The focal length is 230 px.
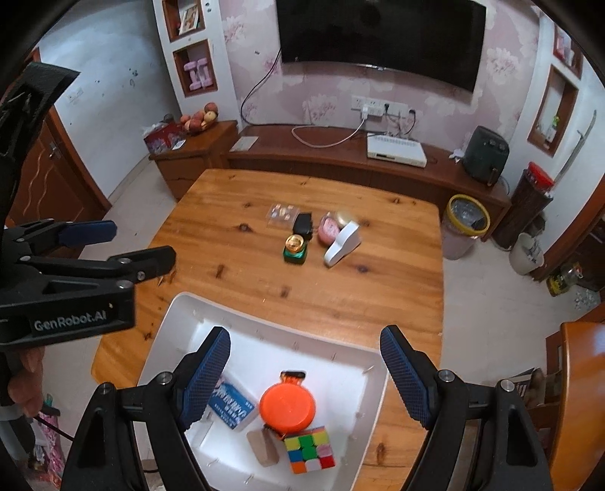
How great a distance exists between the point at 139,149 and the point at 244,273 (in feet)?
8.269

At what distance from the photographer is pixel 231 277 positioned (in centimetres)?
41.5

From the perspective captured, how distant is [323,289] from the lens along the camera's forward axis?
0.397 m

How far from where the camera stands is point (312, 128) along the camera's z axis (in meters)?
1.278

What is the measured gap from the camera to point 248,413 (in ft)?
0.868

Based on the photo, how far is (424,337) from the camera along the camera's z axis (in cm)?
34.1

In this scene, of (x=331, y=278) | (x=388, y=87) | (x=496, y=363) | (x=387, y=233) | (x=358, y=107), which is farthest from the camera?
(x=358, y=107)

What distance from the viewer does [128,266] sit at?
84 millimetres

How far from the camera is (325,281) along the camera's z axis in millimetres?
405

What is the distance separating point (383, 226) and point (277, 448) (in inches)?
17.77

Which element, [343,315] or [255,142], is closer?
[343,315]

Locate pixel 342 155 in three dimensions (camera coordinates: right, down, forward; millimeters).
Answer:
(187, -571, 1092)

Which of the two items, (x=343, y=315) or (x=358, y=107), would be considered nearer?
(x=343, y=315)

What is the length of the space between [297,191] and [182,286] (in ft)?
1.083

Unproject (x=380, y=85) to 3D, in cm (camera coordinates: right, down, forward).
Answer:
(41.1, -101.0, 96.1)

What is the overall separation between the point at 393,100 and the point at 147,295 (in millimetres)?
1442

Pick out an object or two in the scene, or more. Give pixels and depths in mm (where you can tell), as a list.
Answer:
- wooden table [397,287]: 393 mm
- television [382,38]
- tan block [263,446]: 236 mm
- gold lid [295,249]: 397 mm
- white tray [178,314]: 311 mm
- white tape holder [342,244]: 394 mm

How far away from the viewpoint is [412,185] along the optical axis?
1078 millimetres
